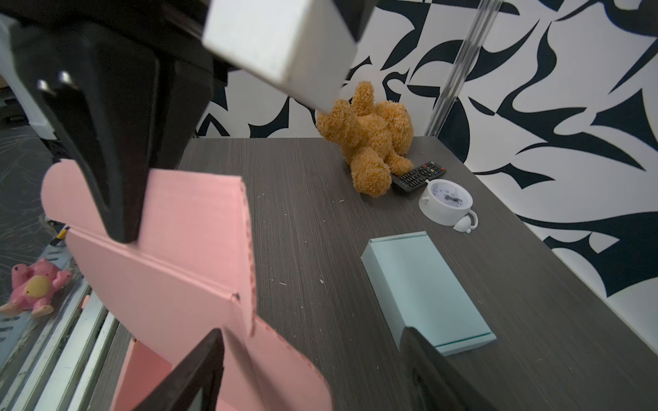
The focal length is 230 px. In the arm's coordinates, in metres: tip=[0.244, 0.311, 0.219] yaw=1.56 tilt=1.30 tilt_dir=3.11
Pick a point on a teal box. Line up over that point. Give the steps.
Teal box: at (423, 300)
Going straight down, the gripper lands: below the image
Error right in the image ≈ 0.161 m
Error up in the image ≈ 0.107 m
Image right, in the arm's axes = (cos(yaw), sin(yaw)) = (cos(1.56), sin(1.56)) = (0.011, 1.000)
Image up, in the arm's axes = (-sin(yaw), cos(yaw)) = (-1.000, 0.011)
Move = error right × image right + error up × image up = 0.161 × (0.011, 1.000) + 0.107 × (-1.000, 0.011) = (-0.105, 0.162) m
New position = tip + move = (0.244, 0.311) + (-0.105, 0.162) = (0.139, 0.473) m
Length of the move = √((-0.105)² + 0.162²) = 0.193 m
Lined up already (within 0.02 m)? 0.193 ≥ 0.02, so no
